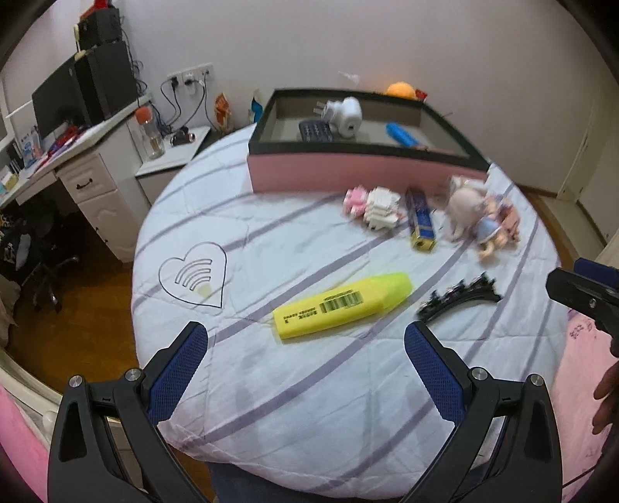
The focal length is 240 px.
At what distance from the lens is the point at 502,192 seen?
0.264m

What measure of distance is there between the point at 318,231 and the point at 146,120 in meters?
1.030

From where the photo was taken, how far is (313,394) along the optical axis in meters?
0.130

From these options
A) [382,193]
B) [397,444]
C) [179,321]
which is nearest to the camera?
[397,444]

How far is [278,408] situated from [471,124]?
174.7cm

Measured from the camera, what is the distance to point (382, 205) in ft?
0.668

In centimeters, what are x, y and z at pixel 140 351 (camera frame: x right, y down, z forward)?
(-13.1, 7.8, 14.6)

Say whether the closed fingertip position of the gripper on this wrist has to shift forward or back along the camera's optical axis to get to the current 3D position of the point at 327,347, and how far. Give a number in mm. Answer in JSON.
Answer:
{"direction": "forward", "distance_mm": 19}

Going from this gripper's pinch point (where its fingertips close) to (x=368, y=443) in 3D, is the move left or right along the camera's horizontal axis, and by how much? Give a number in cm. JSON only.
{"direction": "right", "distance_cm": 4.0}

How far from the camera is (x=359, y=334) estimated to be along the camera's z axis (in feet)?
0.507

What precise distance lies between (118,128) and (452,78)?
66.70 inches

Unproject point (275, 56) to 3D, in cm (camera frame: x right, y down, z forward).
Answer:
(-13.3, -92.9, 82.6)

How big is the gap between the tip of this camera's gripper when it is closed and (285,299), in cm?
4.4

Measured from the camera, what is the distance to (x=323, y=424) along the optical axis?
117mm

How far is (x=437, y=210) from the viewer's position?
23.5 centimetres

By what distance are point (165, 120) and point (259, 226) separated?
125.8 cm

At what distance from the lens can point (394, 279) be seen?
167 mm

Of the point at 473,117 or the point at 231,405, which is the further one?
the point at 473,117

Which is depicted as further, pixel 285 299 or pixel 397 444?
pixel 285 299

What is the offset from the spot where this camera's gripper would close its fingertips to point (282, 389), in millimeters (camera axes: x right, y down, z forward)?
(-13, 50, 1)

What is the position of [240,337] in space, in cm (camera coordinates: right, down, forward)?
(-4.4, 5.8, 15.4)

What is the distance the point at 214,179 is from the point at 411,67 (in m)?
1.251

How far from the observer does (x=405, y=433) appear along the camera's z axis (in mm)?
108

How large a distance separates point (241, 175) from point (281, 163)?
7.0 centimetres

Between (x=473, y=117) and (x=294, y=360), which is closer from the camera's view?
(x=294, y=360)

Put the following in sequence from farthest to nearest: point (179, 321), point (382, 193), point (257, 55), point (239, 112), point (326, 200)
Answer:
1. point (239, 112)
2. point (257, 55)
3. point (326, 200)
4. point (382, 193)
5. point (179, 321)

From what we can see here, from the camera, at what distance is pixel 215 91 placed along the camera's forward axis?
929mm
